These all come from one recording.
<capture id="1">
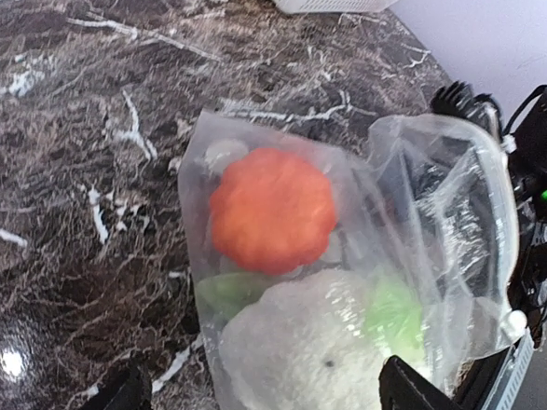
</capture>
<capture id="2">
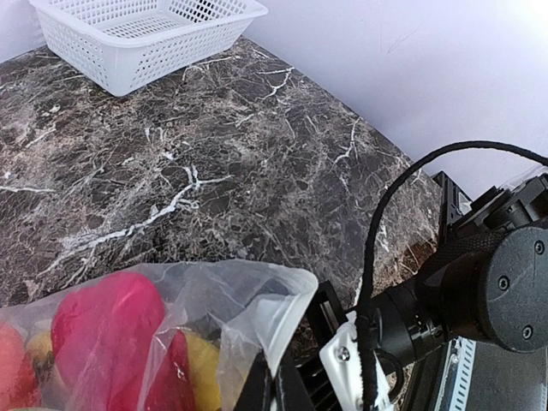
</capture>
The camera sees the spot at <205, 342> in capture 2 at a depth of 18 cm.
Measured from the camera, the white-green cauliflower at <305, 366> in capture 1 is 12 cm away.
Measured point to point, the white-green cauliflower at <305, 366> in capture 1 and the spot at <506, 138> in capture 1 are 22 cm apart.
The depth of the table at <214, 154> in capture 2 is 34 cm.
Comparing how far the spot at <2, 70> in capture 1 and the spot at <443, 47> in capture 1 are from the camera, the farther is the spot at <443, 47> in capture 1.
